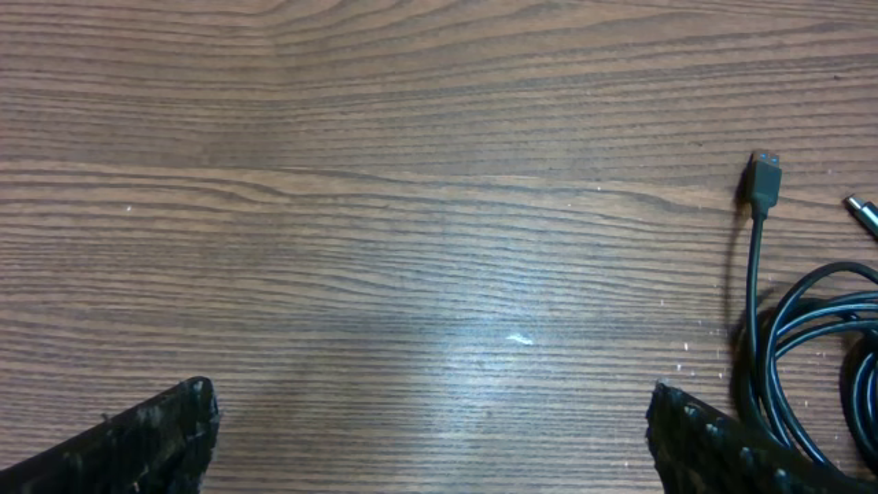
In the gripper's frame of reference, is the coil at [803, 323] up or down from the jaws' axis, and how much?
down: 49 millimetres

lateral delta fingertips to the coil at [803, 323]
right: 169 millimetres

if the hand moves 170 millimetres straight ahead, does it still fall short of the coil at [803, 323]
no

